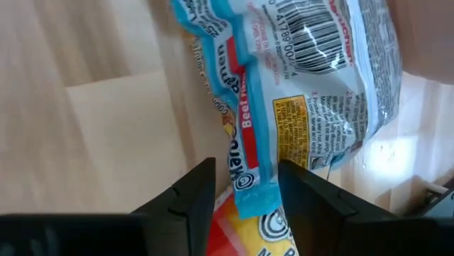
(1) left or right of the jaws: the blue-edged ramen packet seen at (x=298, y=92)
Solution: Confirmed: right.
